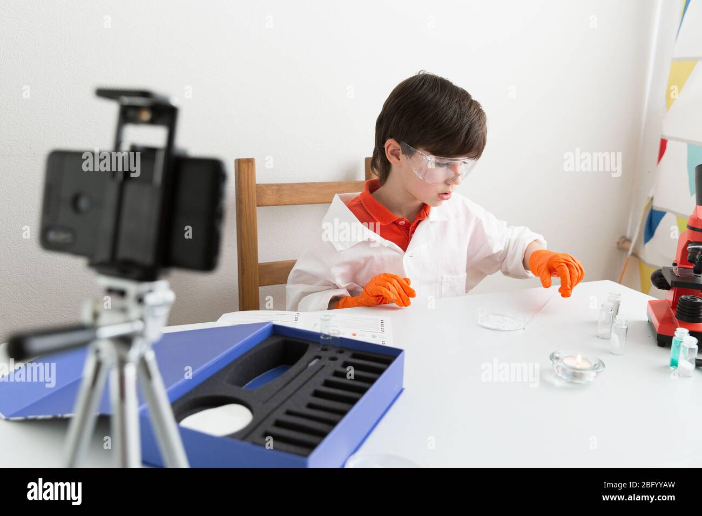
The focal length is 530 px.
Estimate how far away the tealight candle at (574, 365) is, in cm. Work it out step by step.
Edge pixels: (549, 359), (604, 365)
Actual span ≈ 9.6 cm
Apparent span = √((604 - 549)² + (365 - 359)²) = 55 px
Depth = focal length · actual span / apparent span = 530 · 9.6 / 55 = 92.5 cm
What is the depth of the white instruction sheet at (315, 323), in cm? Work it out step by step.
Edge pixels: (221, 316), (392, 337)
Actual span ≈ 36.3 cm
Apparent span = √((392 - 221)² + (337 - 316)²) = 172 px
Depth = focal length · actual span / apparent span = 530 · 36.3 / 172 = 111.9 cm
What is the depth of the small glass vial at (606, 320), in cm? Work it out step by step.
Edge pixels: (608, 301), (602, 338)
Actual span ≈ 7.7 cm
Apparent span = √((608 - 602)² + (338 - 301)²) = 37 px
Depth = focal length · actual span / apparent span = 530 · 7.7 / 37 = 110.3 cm
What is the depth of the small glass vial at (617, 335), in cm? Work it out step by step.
Edge pixels: (621, 317), (616, 354)
Actual span ≈ 7.2 cm
Apparent span = √((621 - 616)² + (354 - 317)²) = 37 px
Depth = focal length · actual span / apparent span = 530 · 7.2 / 37 = 103.1 cm
